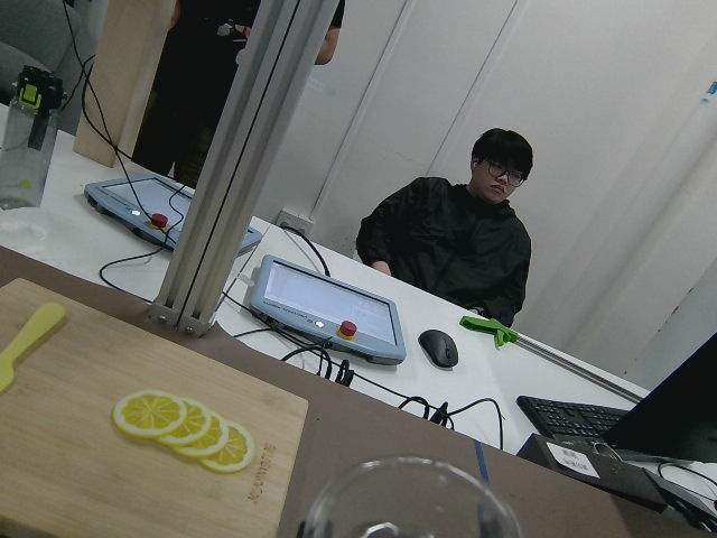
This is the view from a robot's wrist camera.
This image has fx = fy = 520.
Measured from the camera, is the spot at (184, 334) farther than the spot at (96, 136)? Return JSON. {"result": false}
Given 85 centimeters, is the spot at (191, 389) nearer the camera than that? Return JSON. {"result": true}
Checking: how far is the spot at (75, 428) from my camera right now, in centimetres? Return JSON. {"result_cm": 41.2}
Could you estimate how far the spot at (425, 102) is from the camera, in centimetres? Return JSON. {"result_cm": 238.4}
The spot at (257, 516) or the spot at (540, 390): which one is nearer the camera? Return JSON. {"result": "spot at (257, 516)"}
Give an estimate of the distance between the spot at (184, 334) and the spot at (257, 516). Report lengths in centimetres. Return JSON. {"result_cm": 24.2}
